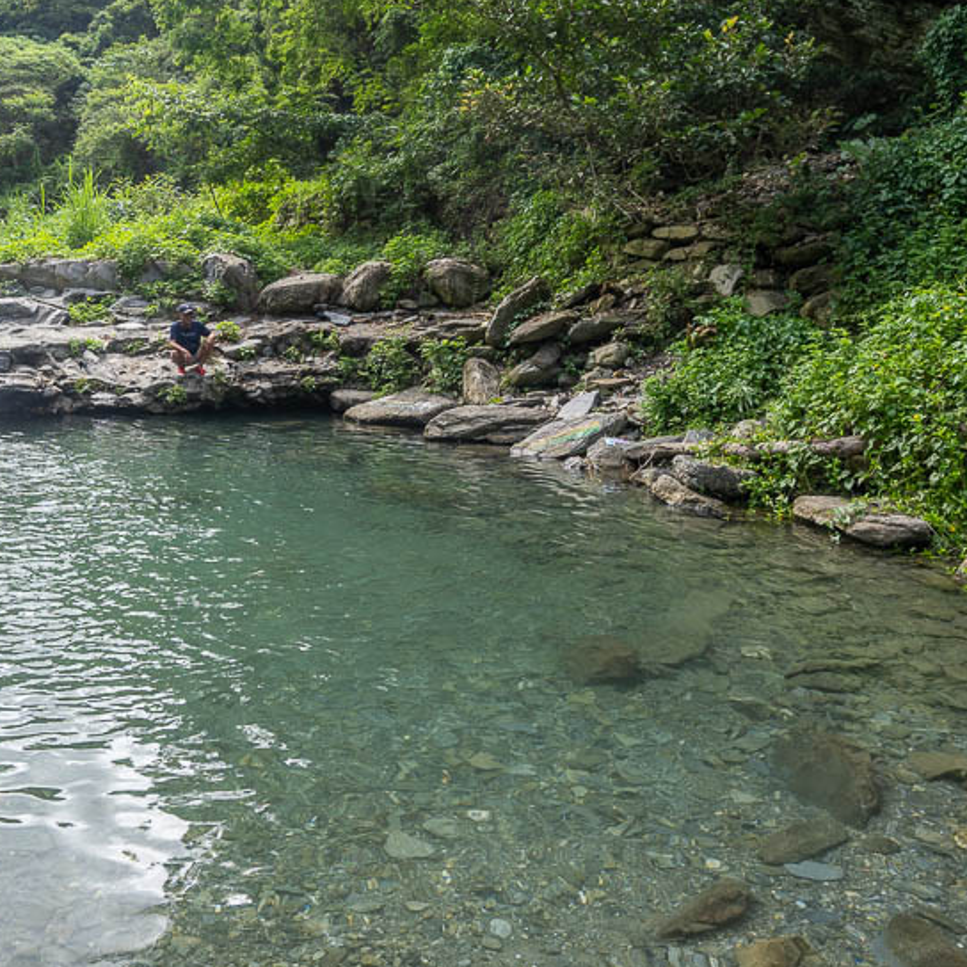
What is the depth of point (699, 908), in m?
2.557
